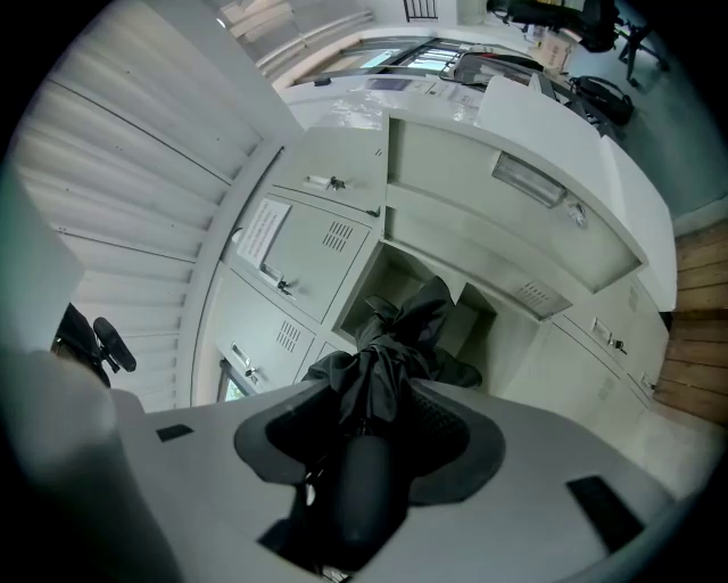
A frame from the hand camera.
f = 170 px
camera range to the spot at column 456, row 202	242 mm
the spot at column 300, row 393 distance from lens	80 mm
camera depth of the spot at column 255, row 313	498 mm
